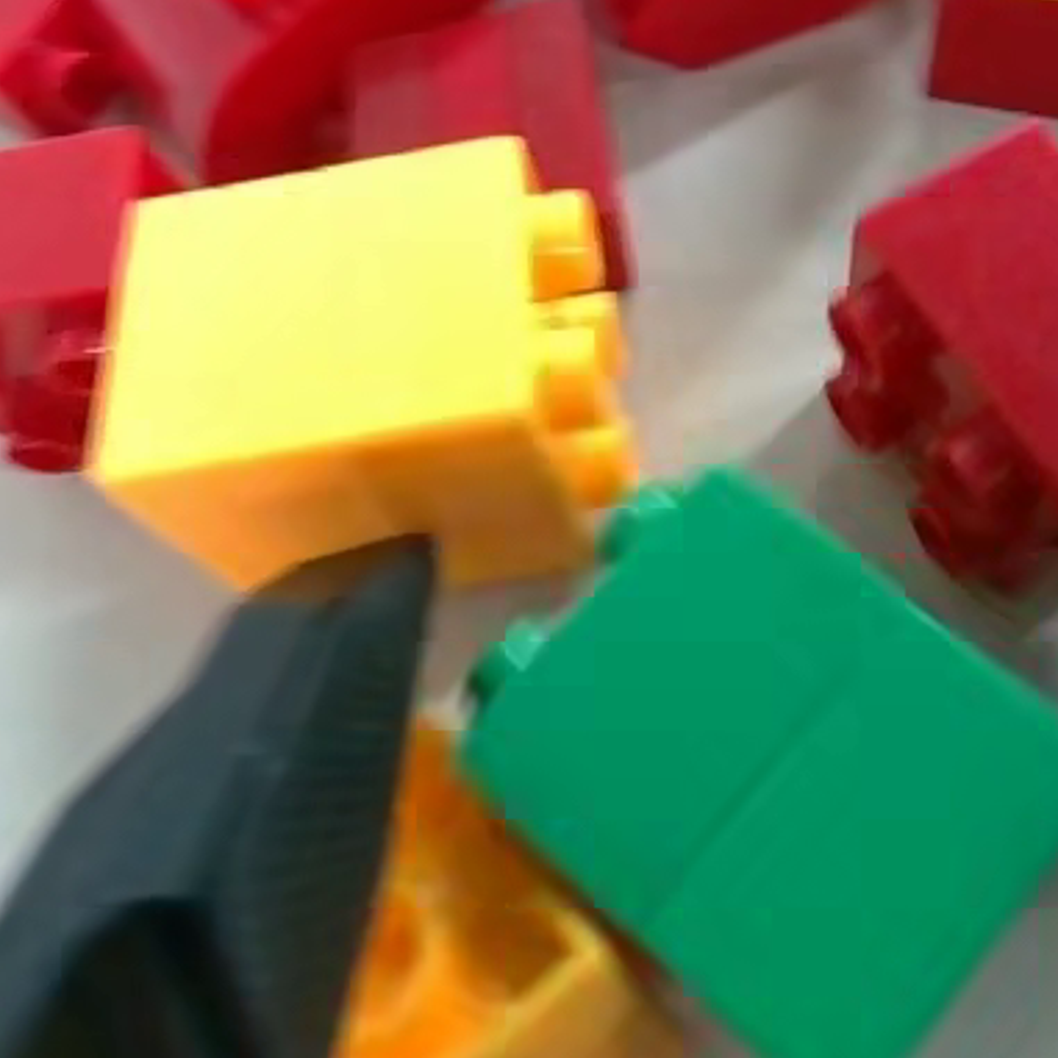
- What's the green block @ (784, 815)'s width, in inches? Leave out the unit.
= 1.6
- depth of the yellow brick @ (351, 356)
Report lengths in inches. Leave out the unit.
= 3.6
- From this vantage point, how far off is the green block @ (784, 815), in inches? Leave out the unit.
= 3.2
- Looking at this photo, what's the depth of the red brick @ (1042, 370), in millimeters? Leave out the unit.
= 91
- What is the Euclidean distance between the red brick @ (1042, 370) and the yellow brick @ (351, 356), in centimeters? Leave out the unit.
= 5.8
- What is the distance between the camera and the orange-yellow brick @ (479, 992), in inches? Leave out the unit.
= 3.3
